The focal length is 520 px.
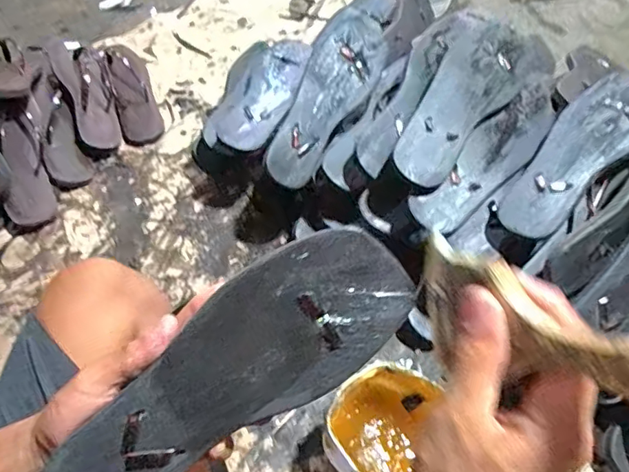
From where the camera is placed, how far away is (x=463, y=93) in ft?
2.059

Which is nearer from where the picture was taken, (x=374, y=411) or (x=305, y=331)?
(x=305, y=331)

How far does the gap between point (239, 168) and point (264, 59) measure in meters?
0.171

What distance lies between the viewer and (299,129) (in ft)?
2.191

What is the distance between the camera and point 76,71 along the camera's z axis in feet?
2.891

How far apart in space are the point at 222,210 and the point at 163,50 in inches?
16.02

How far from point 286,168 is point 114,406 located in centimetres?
41.7

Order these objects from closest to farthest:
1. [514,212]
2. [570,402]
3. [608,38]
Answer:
[570,402], [514,212], [608,38]

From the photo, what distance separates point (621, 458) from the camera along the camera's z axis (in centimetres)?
56.8

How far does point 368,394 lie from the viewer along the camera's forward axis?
0.591 metres

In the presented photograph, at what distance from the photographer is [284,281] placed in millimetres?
301

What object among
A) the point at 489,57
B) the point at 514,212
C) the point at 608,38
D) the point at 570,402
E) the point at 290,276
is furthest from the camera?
the point at 608,38

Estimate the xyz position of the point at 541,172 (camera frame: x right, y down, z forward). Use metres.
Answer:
(0.252, -0.069, 0.588)

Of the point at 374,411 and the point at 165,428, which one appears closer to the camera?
the point at 165,428

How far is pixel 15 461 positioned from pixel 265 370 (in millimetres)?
171

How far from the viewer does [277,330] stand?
306 millimetres

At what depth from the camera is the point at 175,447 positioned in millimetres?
303

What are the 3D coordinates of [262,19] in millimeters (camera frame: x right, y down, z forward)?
(-105, -425, 1048)

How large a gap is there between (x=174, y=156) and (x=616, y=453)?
0.731 m

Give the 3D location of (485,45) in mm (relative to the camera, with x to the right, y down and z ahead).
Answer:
(206, -230, 649)

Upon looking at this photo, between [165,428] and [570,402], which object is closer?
[570,402]

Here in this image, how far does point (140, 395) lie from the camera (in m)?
0.298

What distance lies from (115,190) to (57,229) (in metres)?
0.109
